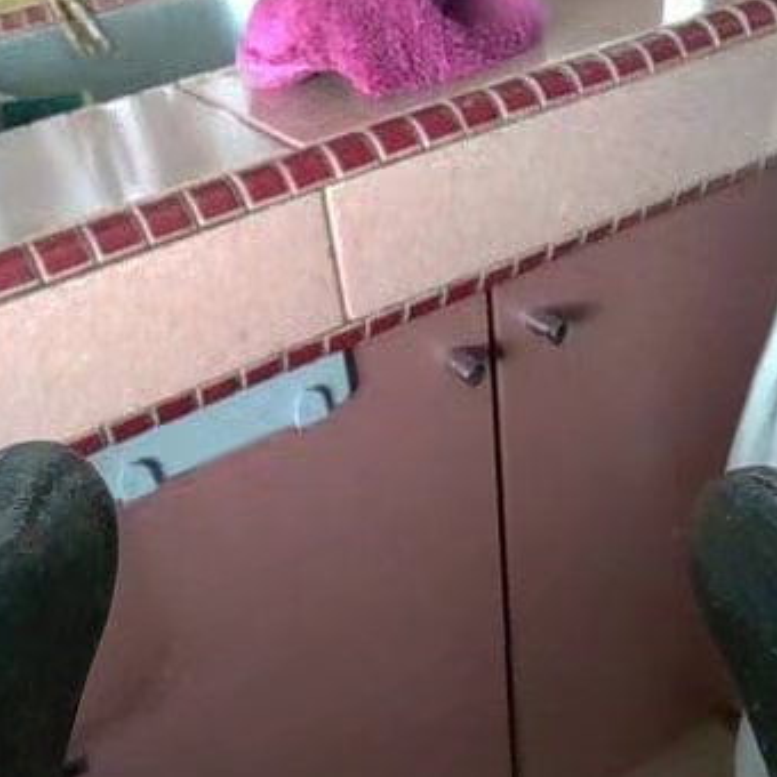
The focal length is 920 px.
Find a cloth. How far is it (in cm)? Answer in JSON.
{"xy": [380, 7], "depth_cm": 37.5}
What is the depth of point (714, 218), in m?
0.537
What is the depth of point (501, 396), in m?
0.542
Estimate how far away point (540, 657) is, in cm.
72.1
